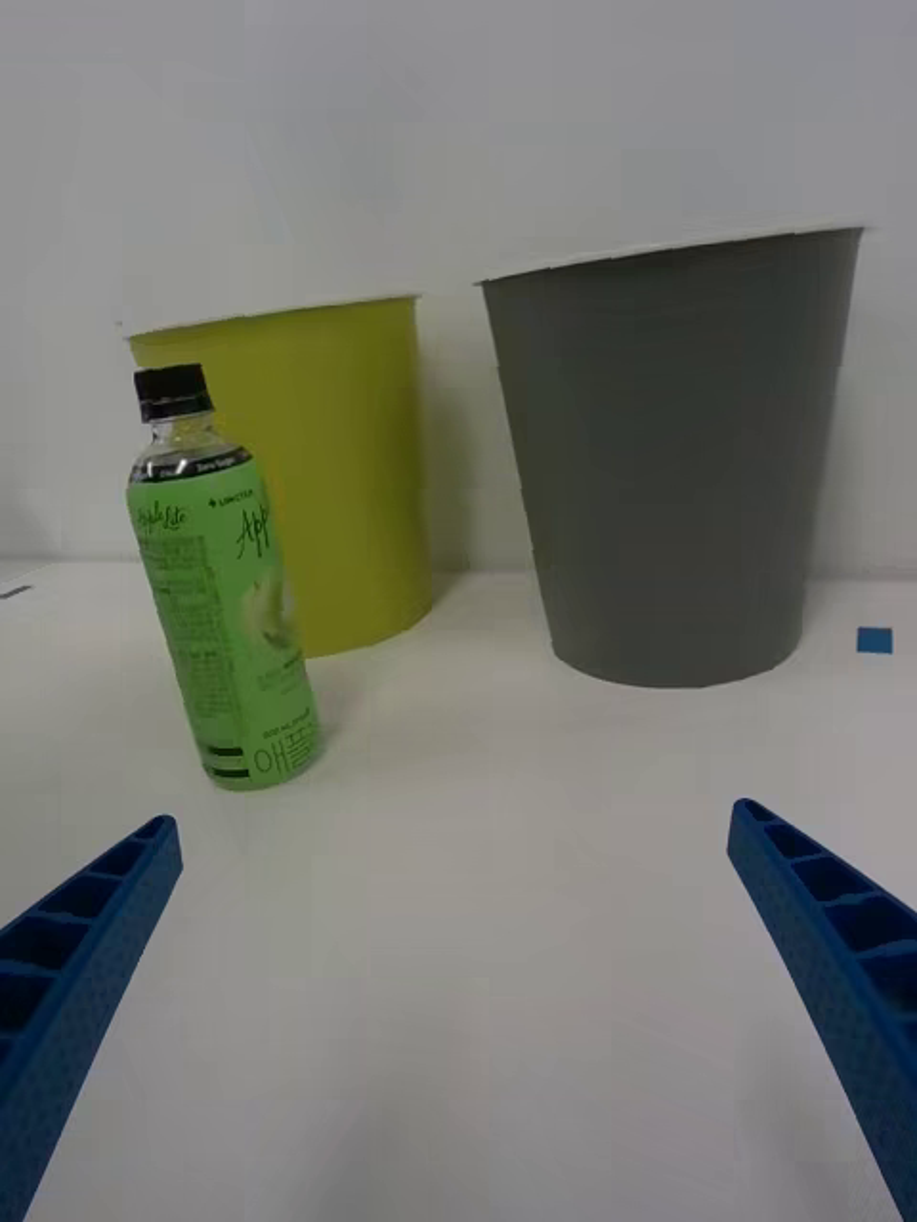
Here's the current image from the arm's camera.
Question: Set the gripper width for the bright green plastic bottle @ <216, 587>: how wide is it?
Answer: about 6.1 centimeters

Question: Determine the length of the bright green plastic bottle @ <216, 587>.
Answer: about 20.5 centimeters

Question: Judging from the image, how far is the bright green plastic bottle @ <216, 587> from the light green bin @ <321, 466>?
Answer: about 16.1 centimeters

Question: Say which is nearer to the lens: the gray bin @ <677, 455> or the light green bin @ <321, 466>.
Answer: the gray bin

